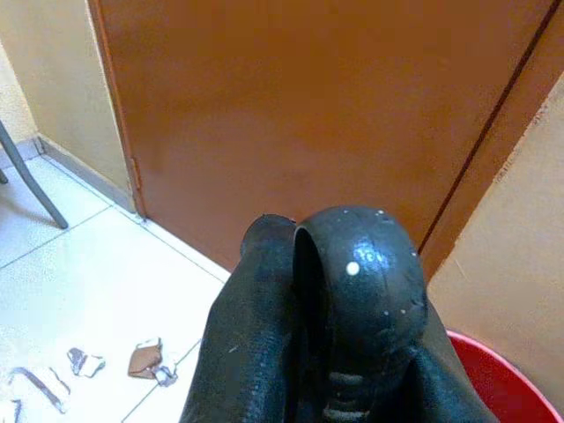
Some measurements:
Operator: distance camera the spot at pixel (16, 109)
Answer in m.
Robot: Close to 1.156 m.
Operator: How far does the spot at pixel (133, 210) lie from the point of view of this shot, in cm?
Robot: 108.4 cm or so.
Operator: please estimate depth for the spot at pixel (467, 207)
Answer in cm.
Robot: It's 48.0 cm away.
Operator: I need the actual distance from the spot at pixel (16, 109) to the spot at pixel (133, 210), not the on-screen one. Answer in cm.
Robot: Around 53.8 cm.
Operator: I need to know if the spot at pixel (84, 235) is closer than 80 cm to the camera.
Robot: no
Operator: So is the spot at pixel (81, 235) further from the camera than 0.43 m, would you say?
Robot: yes
